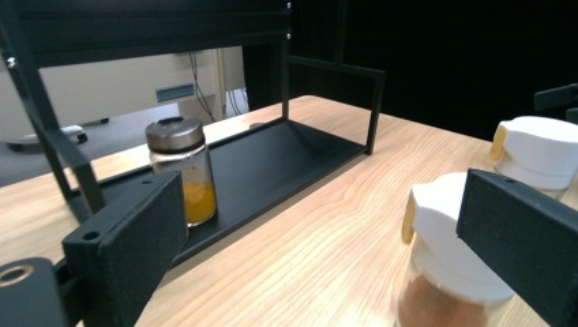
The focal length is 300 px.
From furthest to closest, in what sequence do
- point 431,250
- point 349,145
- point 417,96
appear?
point 417,96, point 349,145, point 431,250

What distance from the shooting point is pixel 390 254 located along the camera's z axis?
11.29 inches

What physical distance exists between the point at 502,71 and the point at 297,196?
0.623 metres

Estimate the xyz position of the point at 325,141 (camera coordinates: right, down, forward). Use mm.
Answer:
(62, -40, 510)

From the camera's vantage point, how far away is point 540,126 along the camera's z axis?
0.805 feet

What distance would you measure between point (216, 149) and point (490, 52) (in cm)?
66.6

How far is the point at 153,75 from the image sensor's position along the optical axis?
1.437 meters

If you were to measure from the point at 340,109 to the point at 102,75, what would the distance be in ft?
3.723

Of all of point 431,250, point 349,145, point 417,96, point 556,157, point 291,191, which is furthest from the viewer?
point 417,96

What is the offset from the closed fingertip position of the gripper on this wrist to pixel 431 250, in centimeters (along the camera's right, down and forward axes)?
(6.6, 3.8, 4.3)

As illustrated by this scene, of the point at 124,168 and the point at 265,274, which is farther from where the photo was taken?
the point at 124,168

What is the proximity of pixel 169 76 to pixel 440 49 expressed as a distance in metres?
1.250

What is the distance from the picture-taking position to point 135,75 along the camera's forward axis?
4.525 feet

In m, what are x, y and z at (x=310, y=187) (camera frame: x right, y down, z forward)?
(0.028, 0.030, 0.390)

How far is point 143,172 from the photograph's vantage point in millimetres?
402

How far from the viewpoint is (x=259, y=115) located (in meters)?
0.662

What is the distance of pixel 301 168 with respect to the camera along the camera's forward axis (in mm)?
422

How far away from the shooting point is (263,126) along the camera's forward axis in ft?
1.813

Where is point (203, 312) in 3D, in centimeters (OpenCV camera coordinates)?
(-6.5, 11.3, 22.5)

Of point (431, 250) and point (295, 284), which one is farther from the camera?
point (295, 284)

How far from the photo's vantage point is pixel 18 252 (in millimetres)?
290

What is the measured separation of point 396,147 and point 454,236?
38.8 centimetres

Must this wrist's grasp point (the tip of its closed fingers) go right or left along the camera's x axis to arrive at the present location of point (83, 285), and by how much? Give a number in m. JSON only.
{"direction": "left", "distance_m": 0.049}

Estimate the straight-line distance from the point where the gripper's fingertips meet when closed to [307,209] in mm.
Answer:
237

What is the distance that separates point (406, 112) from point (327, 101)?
0.278 metres

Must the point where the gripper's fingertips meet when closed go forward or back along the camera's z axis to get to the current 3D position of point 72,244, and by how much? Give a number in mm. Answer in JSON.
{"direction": "back", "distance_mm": 58}

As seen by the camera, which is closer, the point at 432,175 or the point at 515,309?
the point at 515,309
